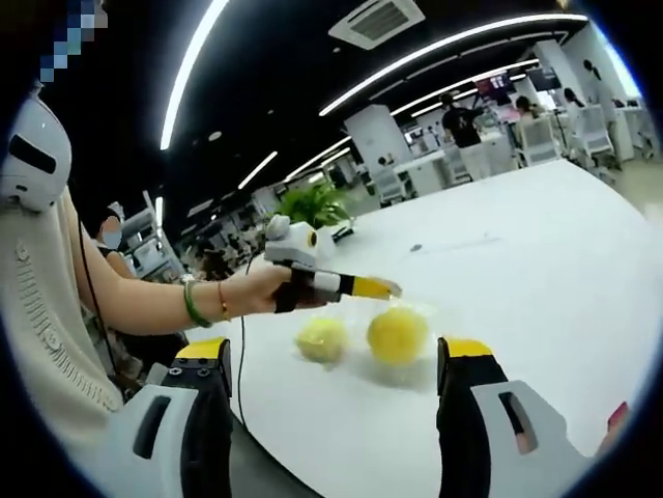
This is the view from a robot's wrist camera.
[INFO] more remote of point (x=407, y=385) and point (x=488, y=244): Point (x=488, y=244)
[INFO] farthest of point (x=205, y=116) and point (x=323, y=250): Point (x=205, y=116)
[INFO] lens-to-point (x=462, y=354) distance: 7.7 centimeters
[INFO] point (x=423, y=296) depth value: 40.1 centimeters
